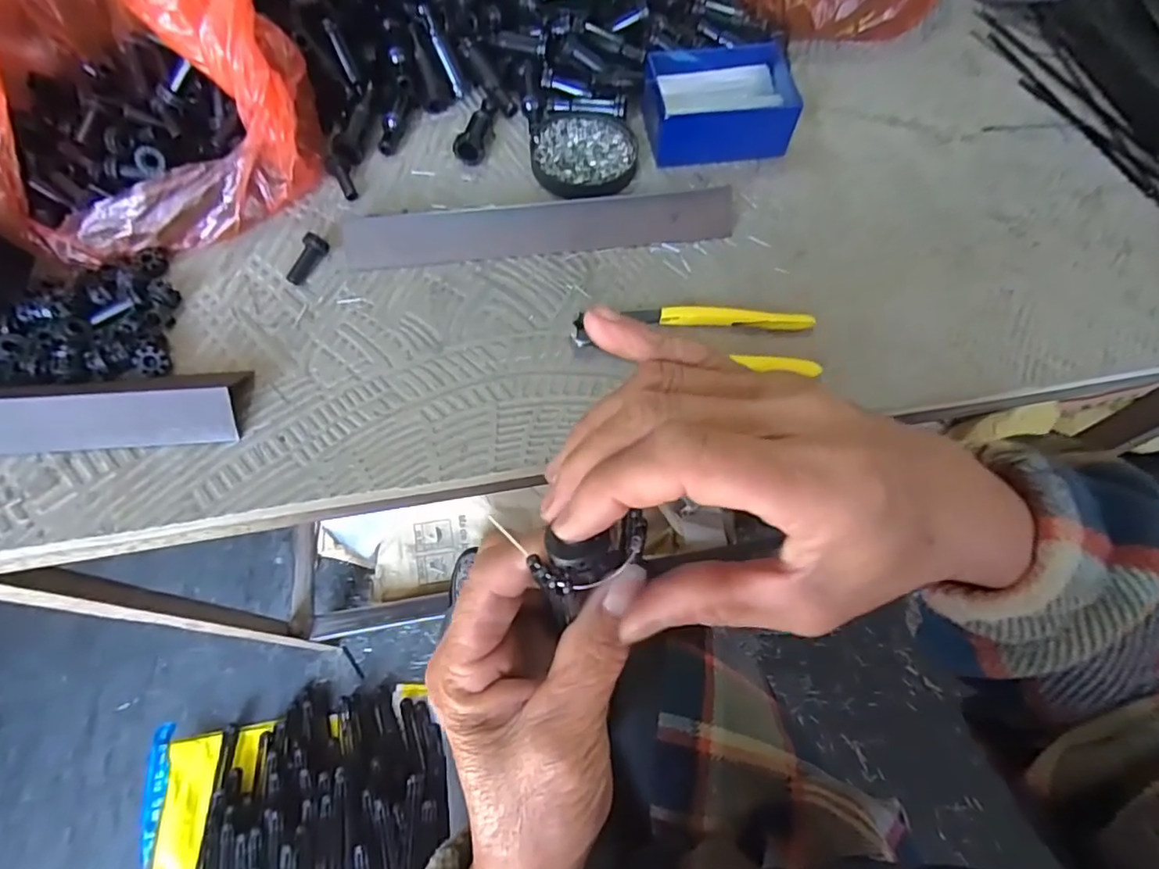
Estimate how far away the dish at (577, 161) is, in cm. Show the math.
Opposite edges: (530, 155), (637, 155)
Real size ≈ 8.7 cm
Size in pixels = 637 − 530 = 107 px
Focal length ≈ 590 px
Depth = focal length × real size ÷ size in pixels = 590 × 8.7 ÷ 107 = 48.0 cm
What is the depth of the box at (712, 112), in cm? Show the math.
Opposite edges: (641, 103), (803, 103)
Real size ≈ 13.2 cm
Size in pixels = 803 − 641 = 162 px
Depth = focal length × real size ÷ size in pixels = 590 × 13.2 ÷ 162 = 48.1 cm
